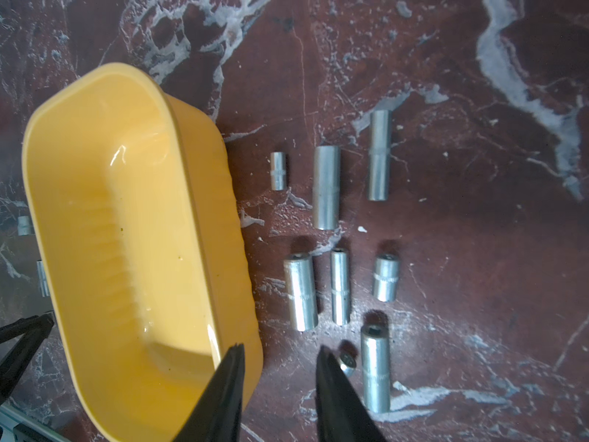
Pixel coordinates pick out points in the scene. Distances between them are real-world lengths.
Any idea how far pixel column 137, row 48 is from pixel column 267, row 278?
About 9in.
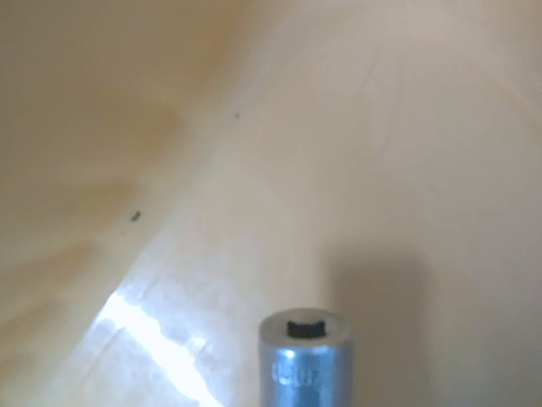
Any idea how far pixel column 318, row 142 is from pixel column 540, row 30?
About 2in.
